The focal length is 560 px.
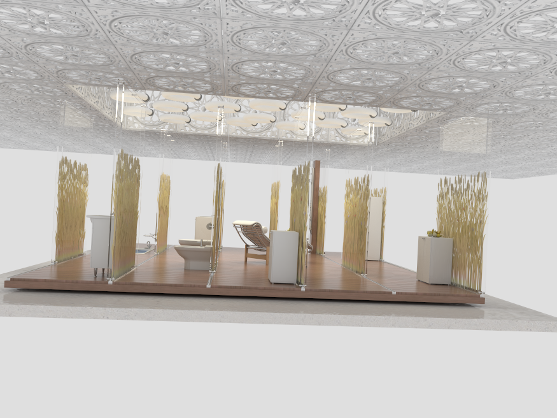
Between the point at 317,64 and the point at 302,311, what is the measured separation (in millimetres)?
2958

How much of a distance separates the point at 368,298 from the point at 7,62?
5734 mm

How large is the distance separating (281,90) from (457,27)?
138 inches

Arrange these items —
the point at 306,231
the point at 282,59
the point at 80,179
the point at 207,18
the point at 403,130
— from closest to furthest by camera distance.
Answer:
the point at 207,18 → the point at 282,59 → the point at 306,231 → the point at 80,179 → the point at 403,130

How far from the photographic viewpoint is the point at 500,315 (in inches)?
280

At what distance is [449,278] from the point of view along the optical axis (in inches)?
343

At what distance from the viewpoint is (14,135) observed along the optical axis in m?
16.1

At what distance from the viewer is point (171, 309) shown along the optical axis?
253 inches

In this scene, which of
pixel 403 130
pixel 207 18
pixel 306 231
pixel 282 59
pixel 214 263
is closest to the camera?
pixel 207 18

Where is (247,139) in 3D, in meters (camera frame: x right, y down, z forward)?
(-0.77, -1.75, 14.22)

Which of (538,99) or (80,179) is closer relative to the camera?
(538,99)

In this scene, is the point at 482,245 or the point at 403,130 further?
the point at 403,130

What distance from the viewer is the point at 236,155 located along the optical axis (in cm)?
1859

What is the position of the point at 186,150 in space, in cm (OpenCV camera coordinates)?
(-284, -182, 1760)

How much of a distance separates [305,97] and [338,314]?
363cm

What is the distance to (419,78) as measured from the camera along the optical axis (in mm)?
7159

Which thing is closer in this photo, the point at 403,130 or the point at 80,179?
the point at 80,179

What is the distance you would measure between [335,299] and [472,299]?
6.17 ft

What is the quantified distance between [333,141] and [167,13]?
9.04 metres

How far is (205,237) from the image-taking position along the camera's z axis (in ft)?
44.8

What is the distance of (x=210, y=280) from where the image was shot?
26.4 ft

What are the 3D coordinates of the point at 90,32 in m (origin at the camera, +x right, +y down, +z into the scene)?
(-1.99, -1.87, 6.06)

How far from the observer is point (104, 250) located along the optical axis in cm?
768
